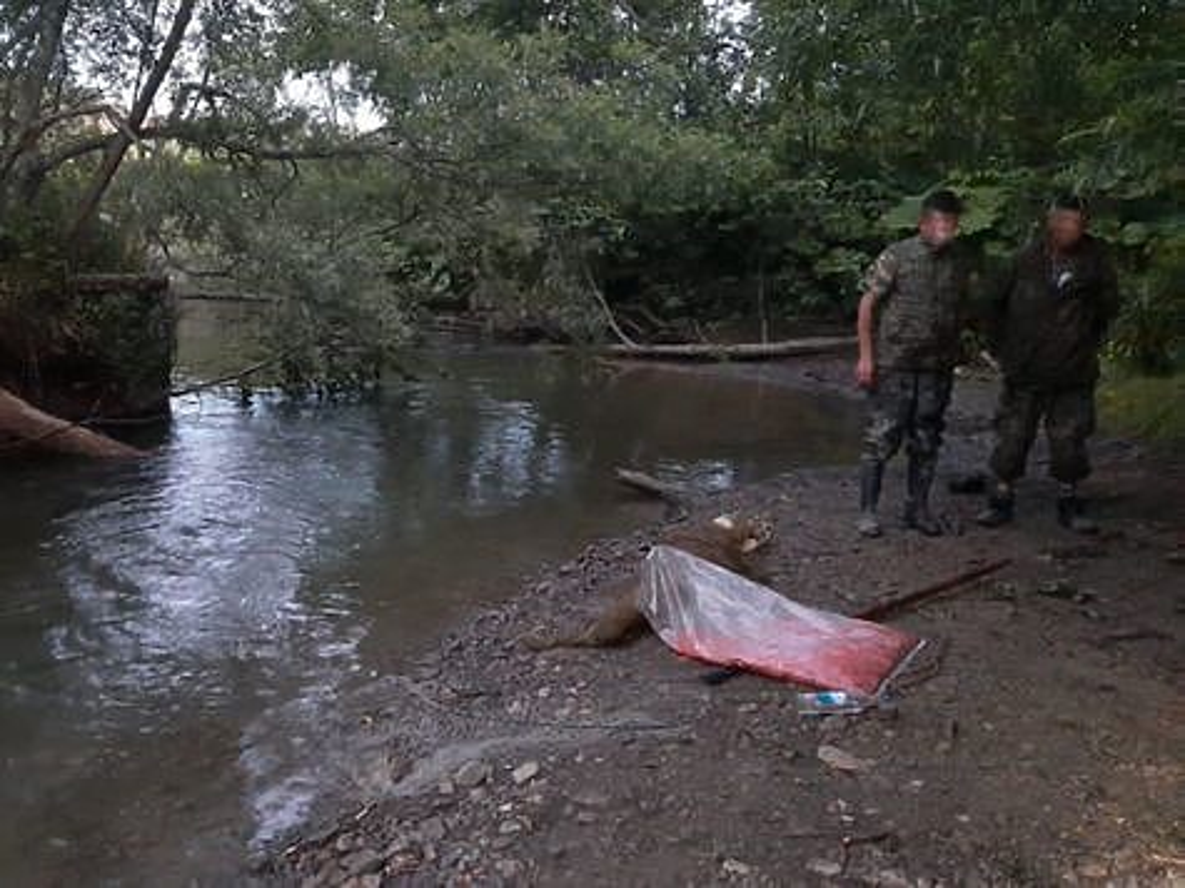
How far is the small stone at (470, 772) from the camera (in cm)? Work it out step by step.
Endpoints: (456, 785), (489, 764)
True size ~ 13.5 cm
Size in pixels = sqrt((489 - 456)**2 + (785 - 764)**2) = 39 px
Focal length ~ 1150 px
Distance = focal length * true size / size in pixels = 1150 * 13.5 / 39 = 398.1 cm
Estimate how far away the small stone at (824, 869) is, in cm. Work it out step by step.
Endpoints: (806, 865), (842, 871)
True size ~ 9.9 cm
Size in pixels = sqrt((842 - 806)**2 + (871 - 865)**2) = 36 px
Distance = focal length * true size / size in pixels = 1150 * 9.9 / 36 = 316.2 cm
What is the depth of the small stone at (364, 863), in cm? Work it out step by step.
Endpoints: (349, 863), (384, 860)
True size ~ 10.7 cm
Size in pixels = sqrt((384 - 349)**2 + (863 - 860)**2) = 35 px
Distance = focal length * true size / size in pixels = 1150 * 10.7 / 35 = 351.6 cm
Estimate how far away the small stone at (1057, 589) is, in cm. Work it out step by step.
Endpoints: (1038, 587), (1077, 591)
True size ~ 18.6 cm
Size in pixels = sqrt((1077 - 1038)**2 + (591 - 587)**2) = 39 px
Distance = focal length * true size / size in pixels = 1150 * 18.6 / 39 = 548.5 cm
